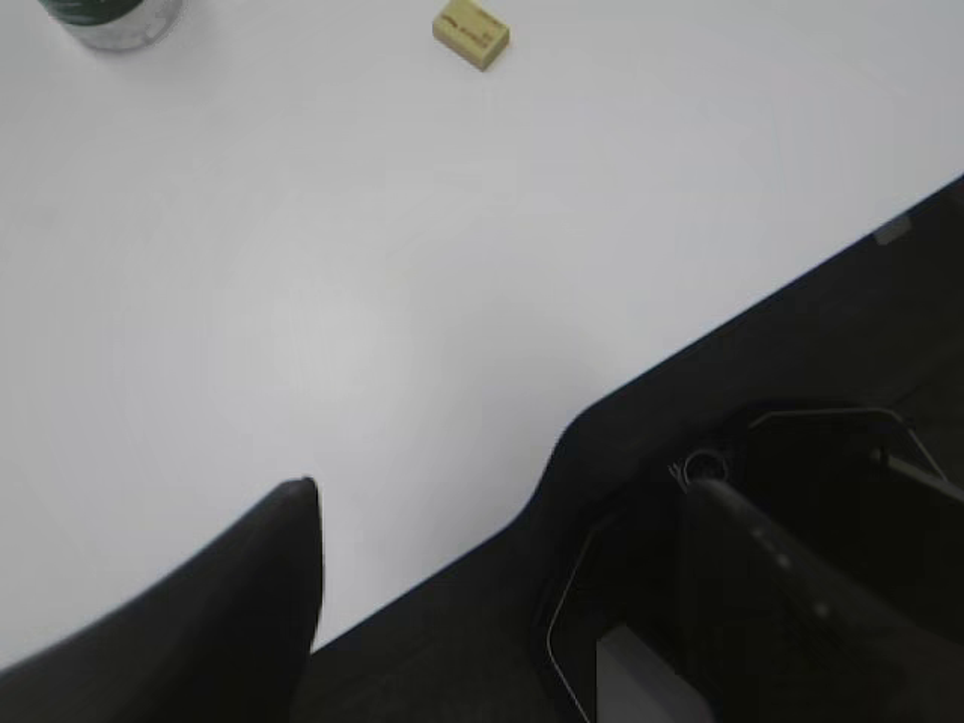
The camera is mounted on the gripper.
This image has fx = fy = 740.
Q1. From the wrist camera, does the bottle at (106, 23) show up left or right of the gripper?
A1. For the bottle at (106, 23), it's left.

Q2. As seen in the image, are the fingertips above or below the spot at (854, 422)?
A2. The fingertips appear below the spot at (854, 422) in the image.

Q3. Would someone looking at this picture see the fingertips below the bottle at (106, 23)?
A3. Yes.

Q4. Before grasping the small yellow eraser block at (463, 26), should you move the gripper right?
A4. no

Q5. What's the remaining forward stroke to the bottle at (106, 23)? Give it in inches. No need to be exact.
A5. That'd be 10 inches.

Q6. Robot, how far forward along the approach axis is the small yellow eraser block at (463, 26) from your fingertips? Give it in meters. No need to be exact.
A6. About 0.28 meters.

